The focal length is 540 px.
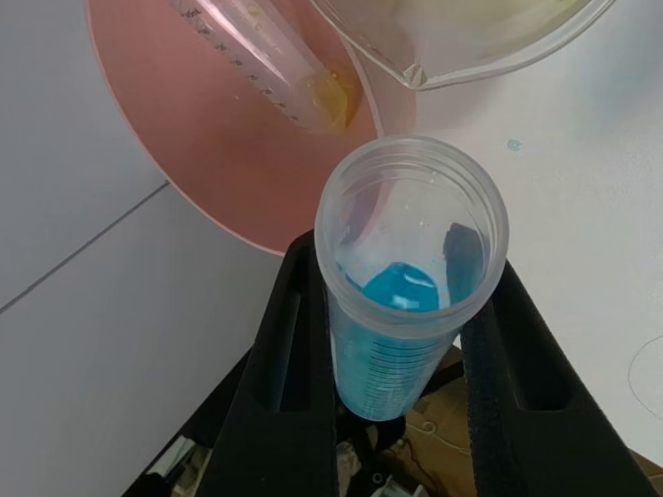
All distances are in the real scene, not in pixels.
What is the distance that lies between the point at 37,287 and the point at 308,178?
221mm

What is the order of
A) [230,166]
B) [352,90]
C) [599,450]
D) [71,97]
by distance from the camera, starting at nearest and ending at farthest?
1. [599,450]
2. [352,90]
3. [230,166]
4. [71,97]

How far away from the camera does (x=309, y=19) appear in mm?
237

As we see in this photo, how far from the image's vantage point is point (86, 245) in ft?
1.289

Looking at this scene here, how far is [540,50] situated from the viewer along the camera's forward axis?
0.331ft

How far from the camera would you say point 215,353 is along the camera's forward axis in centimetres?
70.0

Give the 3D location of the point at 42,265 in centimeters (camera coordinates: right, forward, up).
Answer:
(-19.4, 36.5, -1.2)

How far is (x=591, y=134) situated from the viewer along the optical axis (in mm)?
217

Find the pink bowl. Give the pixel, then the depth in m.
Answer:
(195, 143), 0.278 m

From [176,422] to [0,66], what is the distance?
526 millimetres

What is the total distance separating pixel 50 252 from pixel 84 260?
0.113 feet

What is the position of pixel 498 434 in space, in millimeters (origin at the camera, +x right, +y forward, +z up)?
(24, 76, -27)

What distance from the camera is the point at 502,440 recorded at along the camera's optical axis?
7.4 cm

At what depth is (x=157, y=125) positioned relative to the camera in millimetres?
268

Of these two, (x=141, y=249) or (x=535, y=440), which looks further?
(x=141, y=249)

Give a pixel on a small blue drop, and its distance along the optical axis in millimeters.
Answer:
(513, 146), 241 millimeters

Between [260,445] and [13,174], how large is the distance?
30.2 centimetres

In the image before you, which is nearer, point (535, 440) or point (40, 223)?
point (535, 440)

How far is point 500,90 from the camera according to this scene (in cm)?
22.9
